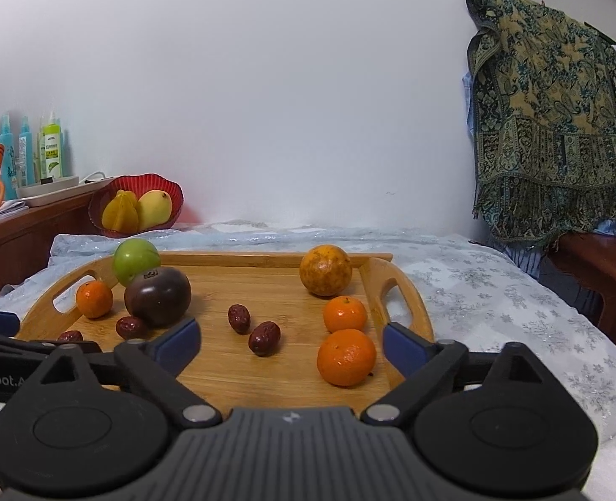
Taking depth into account, the spot at <457, 261> and the spot at <122, 6> are 104.8 centimetres apart.
The segment joining the spot at <524, 224> and the spot at <266, 152> has a length of 62.1 centimetres.
Looking through the camera, the spot at <213, 156> is about 71.9 centimetres away.
Along the camera's viewing axis, the spot at <266, 152> is 71.3 centimetres out.
Of the spot at <417, 212> and the spot at <524, 224>, the one farther from the camera is the spot at <417, 212>.
Measured from the camera, the spot at <304, 126> is 69.1 centimetres away.
As far as I can tell, the spot at <122, 6> is 57.5 centimetres from the camera.
